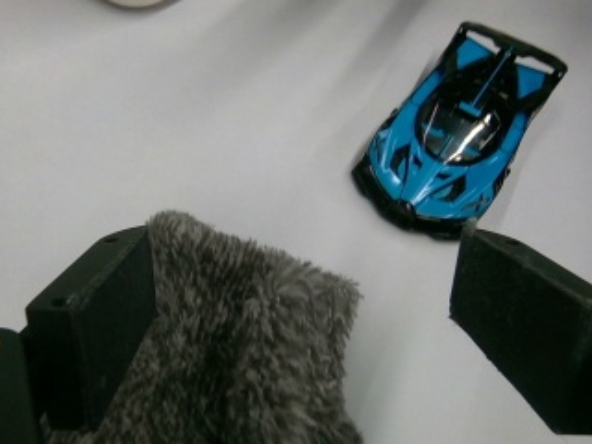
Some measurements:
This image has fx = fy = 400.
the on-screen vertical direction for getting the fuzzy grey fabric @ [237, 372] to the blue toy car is up
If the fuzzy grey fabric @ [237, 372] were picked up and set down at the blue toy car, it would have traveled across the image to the right.
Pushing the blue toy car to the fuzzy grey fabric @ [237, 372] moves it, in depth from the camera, closer
